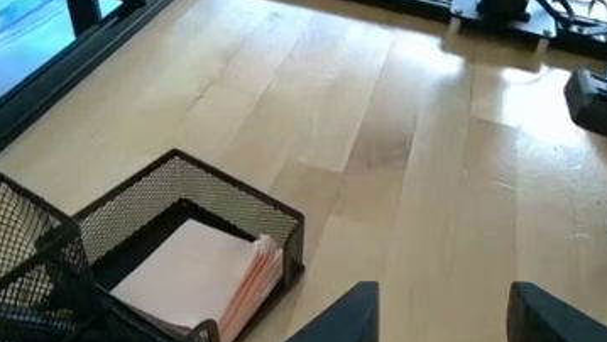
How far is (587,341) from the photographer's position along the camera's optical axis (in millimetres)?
71

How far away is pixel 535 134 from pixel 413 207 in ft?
0.554

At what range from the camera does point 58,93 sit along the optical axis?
47.6 centimetres

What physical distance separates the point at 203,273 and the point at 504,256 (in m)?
0.205

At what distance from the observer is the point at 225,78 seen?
0.519 m

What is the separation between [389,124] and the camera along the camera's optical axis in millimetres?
484

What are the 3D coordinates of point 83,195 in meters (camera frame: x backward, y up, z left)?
(-0.395, -0.018, 0.147)

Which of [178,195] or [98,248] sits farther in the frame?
[178,195]

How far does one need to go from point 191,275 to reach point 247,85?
22.5 cm

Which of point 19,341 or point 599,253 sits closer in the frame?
point 19,341

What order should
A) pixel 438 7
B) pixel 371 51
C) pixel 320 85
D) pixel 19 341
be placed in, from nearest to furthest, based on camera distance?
pixel 19 341
pixel 320 85
pixel 371 51
pixel 438 7

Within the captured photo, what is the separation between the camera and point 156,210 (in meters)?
0.371

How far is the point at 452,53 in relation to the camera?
0.592m

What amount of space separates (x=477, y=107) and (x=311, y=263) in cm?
25.7

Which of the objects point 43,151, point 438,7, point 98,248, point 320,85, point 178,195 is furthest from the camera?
point 438,7

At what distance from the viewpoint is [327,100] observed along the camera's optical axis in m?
0.504

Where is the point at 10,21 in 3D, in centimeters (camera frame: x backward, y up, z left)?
(-224.3, 55.0, 107.4)

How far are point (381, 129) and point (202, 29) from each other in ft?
0.737

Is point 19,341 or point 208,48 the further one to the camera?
point 208,48

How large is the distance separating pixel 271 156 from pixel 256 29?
20.7 centimetres

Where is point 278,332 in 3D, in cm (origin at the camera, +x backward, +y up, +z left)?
(-31.8, -9.4, 1.4)

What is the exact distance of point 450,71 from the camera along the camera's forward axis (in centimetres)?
56.3

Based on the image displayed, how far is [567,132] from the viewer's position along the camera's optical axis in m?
0.496
